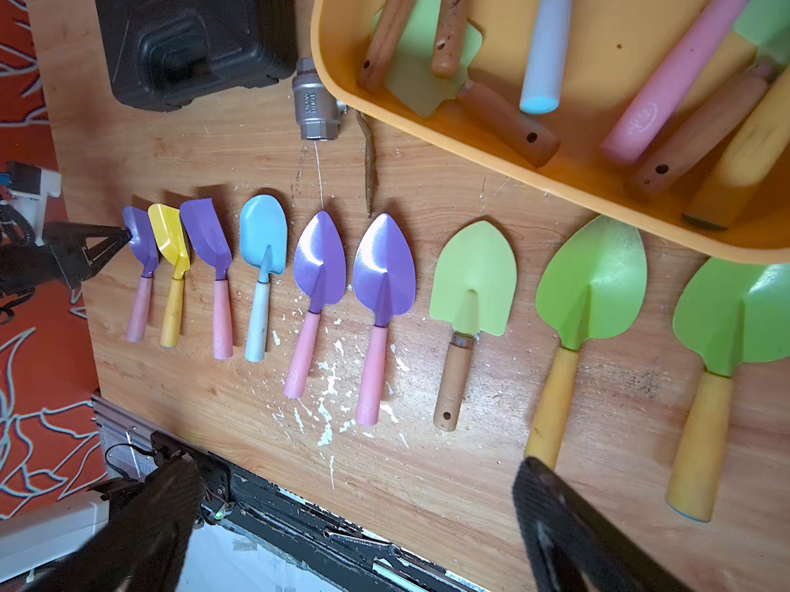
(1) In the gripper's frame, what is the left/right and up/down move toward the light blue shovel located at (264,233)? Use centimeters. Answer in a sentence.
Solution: The in-plane displacement from the gripper axis to the light blue shovel located at (264,233) amounts to 11.8 centimetres to the left and 3.7 centimetres down.
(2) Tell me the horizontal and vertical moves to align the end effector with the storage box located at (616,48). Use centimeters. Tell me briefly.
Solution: 18.3 centimetres to the right and 12.6 centimetres up, roughly.
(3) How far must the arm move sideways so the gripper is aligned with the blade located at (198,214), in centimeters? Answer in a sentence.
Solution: It's 20.8 centimetres to the left.
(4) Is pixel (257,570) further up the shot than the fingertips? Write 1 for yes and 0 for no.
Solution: 0.
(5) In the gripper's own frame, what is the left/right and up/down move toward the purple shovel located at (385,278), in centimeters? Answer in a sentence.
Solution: The alignment correction needed for the purple shovel located at (385,278) in the tool frame is 2.7 centimetres to the right and 6.0 centimetres down.
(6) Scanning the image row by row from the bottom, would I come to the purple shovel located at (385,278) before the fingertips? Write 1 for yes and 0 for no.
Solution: 0.
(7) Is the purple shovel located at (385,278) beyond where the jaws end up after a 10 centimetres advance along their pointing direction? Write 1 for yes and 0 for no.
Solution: 1
